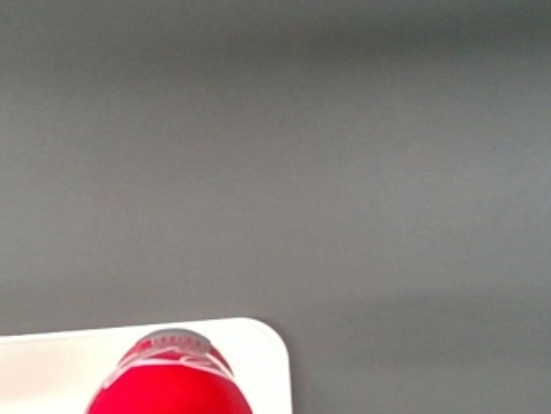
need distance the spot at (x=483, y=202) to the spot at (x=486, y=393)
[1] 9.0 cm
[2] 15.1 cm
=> 2
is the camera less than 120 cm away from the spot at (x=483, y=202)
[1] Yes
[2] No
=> 1
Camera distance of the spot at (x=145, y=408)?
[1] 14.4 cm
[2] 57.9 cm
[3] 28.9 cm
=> 1
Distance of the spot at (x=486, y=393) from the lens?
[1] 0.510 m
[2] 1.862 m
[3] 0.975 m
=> 1
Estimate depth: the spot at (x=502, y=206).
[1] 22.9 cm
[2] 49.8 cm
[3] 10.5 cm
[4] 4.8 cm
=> 2
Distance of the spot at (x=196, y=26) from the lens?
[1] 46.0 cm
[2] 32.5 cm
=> 1
